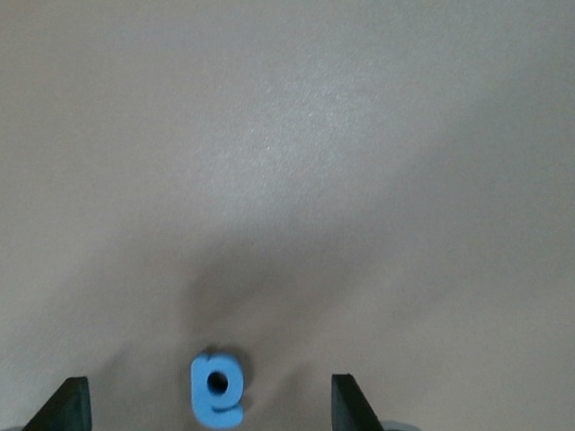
The blue foam letter lies roughly 0.03 meters from the fingertips.
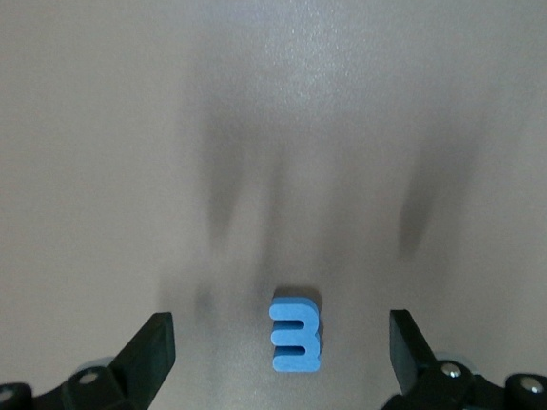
The blue foam letter lies roughly 0.02 meters from the fingertips.
